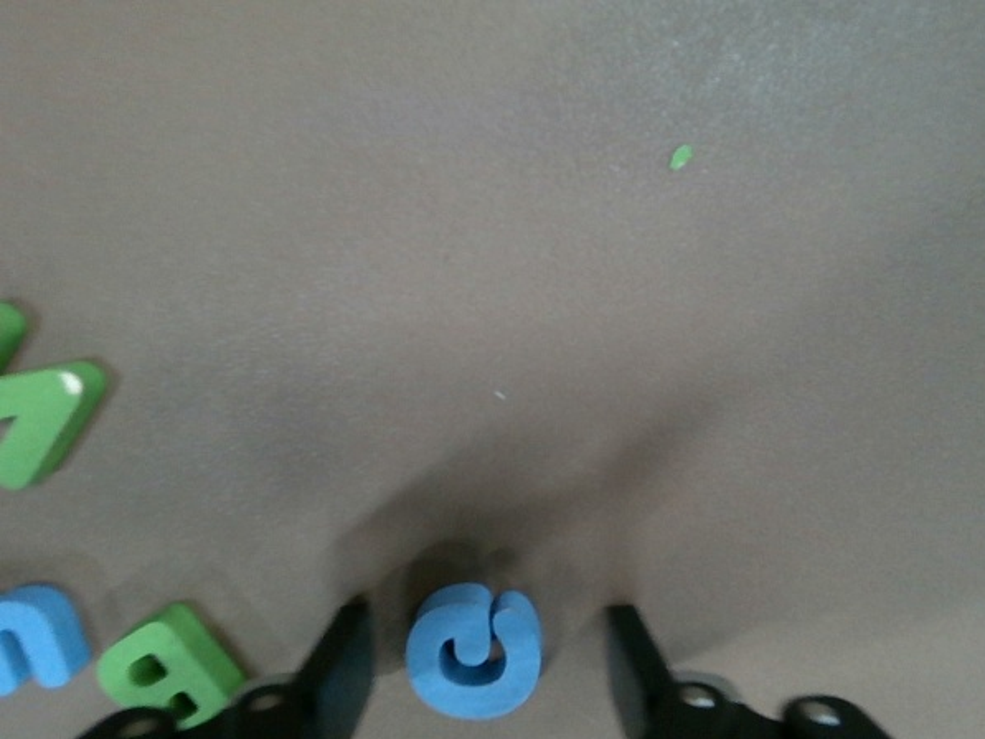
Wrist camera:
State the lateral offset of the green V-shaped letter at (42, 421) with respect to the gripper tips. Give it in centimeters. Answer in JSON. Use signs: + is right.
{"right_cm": -9.3}
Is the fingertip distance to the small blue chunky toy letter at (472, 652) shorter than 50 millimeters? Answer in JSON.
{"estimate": true}
